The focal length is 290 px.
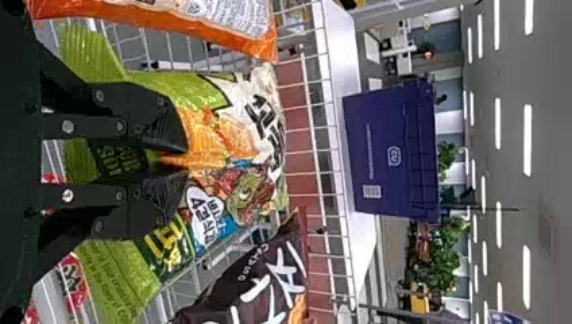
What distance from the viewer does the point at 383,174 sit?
114.9cm

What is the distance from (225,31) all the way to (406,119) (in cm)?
94.2

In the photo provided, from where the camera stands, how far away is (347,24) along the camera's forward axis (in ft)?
4.177

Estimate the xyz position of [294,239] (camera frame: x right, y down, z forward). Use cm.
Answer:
(0.9, 8.5, 31.4)

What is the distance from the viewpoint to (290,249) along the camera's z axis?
0.304 m

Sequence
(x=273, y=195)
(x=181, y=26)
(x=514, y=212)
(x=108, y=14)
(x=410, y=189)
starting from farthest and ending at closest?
(x=514, y=212) → (x=410, y=189) → (x=273, y=195) → (x=181, y=26) → (x=108, y=14)

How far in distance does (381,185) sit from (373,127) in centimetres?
23.5

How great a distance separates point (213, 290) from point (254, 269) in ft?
0.131

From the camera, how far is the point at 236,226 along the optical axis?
0.813 feet

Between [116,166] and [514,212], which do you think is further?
[514,212]

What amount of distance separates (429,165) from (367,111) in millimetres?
299

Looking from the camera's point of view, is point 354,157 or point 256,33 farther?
point 354,157

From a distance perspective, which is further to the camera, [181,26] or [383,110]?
[383,110]

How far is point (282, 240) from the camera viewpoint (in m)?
0.303

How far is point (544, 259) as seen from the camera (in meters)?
4.313

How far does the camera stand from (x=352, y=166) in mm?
1209

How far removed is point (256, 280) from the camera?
0.252m

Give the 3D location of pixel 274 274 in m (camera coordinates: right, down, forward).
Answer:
(-0.011, 0.107, 0.273)

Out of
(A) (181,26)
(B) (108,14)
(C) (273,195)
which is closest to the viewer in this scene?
(B) (108,14)

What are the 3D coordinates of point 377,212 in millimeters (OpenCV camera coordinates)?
(374, 213, 1201)

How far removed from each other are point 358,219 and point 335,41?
0.746 meters

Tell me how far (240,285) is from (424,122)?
3.185 feet

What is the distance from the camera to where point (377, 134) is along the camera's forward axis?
3.679 feet
